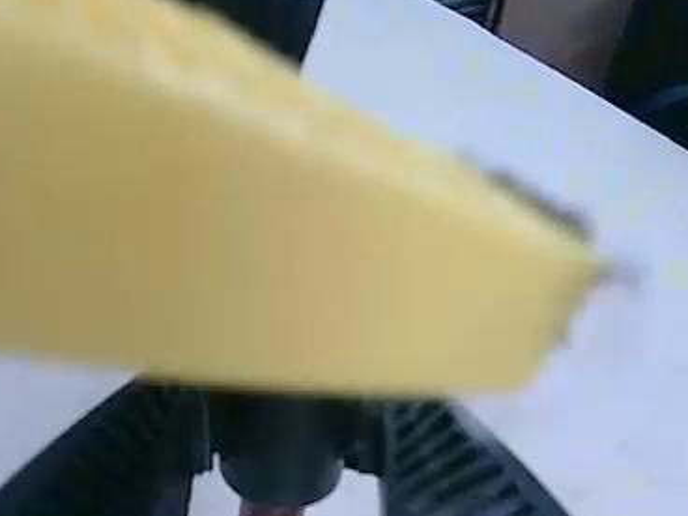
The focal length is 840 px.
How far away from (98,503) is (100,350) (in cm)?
3.1

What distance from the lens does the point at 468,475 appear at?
9.5 cm

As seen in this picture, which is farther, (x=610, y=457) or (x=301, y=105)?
(x=610, y=457)

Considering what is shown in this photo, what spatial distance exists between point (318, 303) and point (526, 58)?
1.587ft

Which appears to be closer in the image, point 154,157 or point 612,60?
point 154,157

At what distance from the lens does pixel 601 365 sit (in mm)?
320

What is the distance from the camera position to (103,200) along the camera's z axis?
0.196 ft

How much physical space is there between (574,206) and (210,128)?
364 millimetres

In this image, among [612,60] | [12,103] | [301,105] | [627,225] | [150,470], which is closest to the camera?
[12,103]

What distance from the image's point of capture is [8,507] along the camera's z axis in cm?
8.6

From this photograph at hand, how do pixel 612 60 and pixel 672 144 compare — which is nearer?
pixel 672 144

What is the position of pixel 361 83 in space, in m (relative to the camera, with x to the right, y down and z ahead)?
(0.010, -0.094, 0.452)

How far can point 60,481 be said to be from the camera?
92mm

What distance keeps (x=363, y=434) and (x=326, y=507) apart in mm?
139

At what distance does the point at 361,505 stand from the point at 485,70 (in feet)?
1.059

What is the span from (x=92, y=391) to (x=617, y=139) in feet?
1.086

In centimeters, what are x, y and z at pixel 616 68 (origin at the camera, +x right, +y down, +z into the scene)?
(60.7, -42.5, 189.7)

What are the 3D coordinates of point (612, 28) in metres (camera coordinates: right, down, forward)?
(0.558, -0.477, 1.764)

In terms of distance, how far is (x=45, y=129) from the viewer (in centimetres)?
5.5

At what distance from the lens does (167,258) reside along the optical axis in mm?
65

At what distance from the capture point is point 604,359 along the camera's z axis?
1.059 feet

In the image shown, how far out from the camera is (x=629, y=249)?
38.6cm

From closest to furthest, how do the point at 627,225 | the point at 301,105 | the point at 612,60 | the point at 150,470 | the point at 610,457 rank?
the point at 301,105 → the point at 150,470 → the point at 610,457 → the point at 627,225 → the point at 612,60
